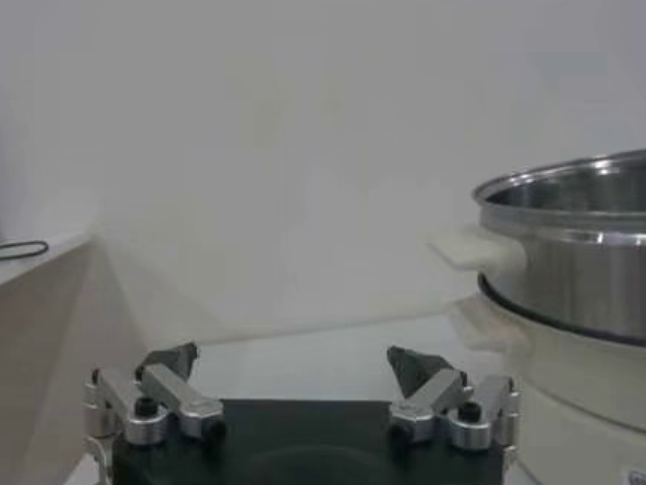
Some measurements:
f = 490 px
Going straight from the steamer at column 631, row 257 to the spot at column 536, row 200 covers 22.3 centimeters.
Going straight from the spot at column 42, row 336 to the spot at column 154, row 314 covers 20.1 centimeters.
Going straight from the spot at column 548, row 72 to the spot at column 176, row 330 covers 64.9 centimeters.
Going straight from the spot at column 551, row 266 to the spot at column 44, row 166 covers 70.1 centimeters.
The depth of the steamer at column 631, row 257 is 27.4 centimeters.
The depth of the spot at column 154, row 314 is 75.5 centimeters.
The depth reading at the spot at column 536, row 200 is 48.8 centimeters.
